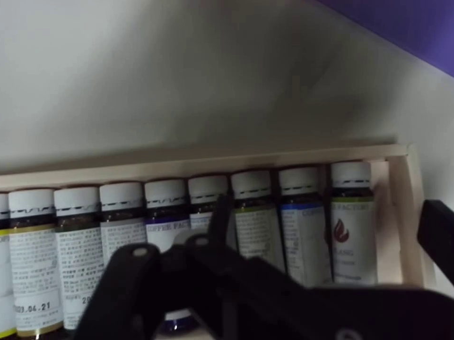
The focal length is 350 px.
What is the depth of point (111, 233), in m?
0.183
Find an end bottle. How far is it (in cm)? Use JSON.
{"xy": [353, 232], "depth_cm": 18.4}
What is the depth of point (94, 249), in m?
0.186
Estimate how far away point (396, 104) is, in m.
0.215
